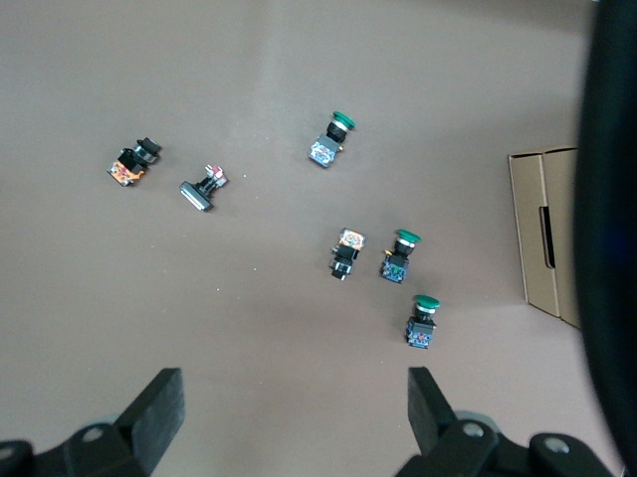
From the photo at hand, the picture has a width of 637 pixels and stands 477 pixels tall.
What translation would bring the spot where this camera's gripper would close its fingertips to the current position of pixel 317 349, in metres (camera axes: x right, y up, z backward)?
(0.004, -0.117, -0.458)

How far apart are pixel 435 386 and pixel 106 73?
0.631m

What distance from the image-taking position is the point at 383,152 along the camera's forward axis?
0.585m

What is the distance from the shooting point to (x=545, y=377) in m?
0.636

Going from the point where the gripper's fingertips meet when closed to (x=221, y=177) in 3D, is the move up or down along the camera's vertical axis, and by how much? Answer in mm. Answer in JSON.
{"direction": "up", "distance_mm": 153}

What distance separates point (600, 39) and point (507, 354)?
1.639ft

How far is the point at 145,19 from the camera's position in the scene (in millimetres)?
553

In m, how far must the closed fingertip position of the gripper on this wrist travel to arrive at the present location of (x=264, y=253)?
0.444

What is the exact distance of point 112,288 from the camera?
0.602 metres

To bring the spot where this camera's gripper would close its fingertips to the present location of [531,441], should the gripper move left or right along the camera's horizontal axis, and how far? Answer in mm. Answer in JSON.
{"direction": "right", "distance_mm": 68}

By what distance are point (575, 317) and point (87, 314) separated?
2.347 ft

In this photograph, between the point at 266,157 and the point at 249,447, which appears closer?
the point at 266,157

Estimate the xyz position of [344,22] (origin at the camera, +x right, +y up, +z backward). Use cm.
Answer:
(3.5, 32.0, -56.1)

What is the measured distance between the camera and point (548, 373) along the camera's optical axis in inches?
25.00

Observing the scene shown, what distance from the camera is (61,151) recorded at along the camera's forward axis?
0.573m

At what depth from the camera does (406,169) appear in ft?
1.931

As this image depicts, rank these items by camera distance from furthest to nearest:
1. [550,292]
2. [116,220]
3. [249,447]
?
[249,447] → [116,220] → [550,292]

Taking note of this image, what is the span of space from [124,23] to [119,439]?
62.4cm

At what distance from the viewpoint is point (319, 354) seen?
623 millimetres

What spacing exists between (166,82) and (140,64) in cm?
4.6

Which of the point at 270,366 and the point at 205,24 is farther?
the point at 270,366

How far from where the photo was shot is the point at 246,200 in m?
0.589

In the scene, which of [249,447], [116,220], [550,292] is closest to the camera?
[550,292]

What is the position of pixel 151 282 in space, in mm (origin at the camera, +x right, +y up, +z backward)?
(-265, -67, -602)

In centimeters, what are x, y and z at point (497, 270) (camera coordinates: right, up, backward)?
(28.1, -4.9, -61.1)

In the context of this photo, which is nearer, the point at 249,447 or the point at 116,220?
the point at 116,220

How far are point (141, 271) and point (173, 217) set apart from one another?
10.1 centimetres
